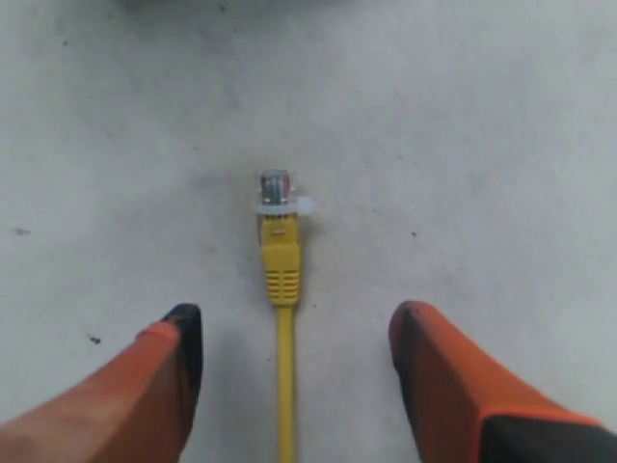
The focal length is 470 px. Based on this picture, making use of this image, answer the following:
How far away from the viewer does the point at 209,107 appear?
0.471ft

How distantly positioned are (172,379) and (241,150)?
0.238ft

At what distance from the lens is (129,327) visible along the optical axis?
147 mm

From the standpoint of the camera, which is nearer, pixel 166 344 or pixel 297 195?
pixel 166 344

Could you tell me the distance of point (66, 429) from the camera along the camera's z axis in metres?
0.07

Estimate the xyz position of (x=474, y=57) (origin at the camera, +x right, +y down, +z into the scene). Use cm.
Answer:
(5.0, -4.6, 14.4)

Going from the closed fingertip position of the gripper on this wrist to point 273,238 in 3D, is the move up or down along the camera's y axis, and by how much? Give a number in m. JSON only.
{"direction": "up", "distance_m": 0.024}

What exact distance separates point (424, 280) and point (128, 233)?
92 mm

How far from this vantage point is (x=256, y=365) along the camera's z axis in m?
0.15

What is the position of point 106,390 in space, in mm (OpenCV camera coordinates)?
(-32, 29, 77)

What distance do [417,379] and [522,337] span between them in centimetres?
6.4

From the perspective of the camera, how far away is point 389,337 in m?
0.15

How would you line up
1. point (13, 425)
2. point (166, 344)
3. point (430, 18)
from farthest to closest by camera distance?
1. point (430, 18)
2. point (166, 344)
3. point (13, 425)

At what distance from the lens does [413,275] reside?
5.85 inches

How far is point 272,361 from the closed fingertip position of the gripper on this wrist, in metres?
0.03

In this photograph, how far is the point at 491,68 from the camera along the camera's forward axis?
144 mm

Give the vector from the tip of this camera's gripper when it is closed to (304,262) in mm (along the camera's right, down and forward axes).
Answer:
(0, -16, 27)

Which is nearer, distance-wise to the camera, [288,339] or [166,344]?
[166,344]

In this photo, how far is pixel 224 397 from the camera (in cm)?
14.9

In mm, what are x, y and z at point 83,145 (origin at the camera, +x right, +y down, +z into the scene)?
(-67, -20, 143)

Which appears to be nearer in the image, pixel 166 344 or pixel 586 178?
pixel 166 344

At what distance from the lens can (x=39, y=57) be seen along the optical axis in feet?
0.46

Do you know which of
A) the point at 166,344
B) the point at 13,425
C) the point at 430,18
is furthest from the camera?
the point at 430,18

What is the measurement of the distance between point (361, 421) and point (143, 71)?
0.416 feet

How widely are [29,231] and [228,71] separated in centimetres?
7.7

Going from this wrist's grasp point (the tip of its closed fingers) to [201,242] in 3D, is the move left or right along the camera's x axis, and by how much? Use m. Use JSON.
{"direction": "left", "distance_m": 0.032}

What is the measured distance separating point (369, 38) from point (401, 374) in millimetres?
96
